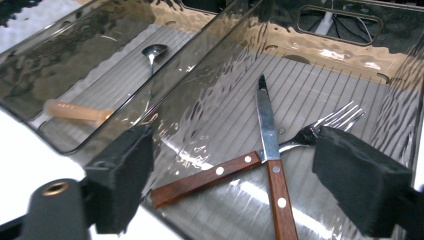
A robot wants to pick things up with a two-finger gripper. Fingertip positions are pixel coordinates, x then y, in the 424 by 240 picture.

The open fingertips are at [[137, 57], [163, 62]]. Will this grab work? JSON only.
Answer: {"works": true}

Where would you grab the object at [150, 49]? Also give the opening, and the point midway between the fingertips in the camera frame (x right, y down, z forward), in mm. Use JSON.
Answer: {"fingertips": [[135, 72], [173, 39]], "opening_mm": 82, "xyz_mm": [-81, -94, 313]}

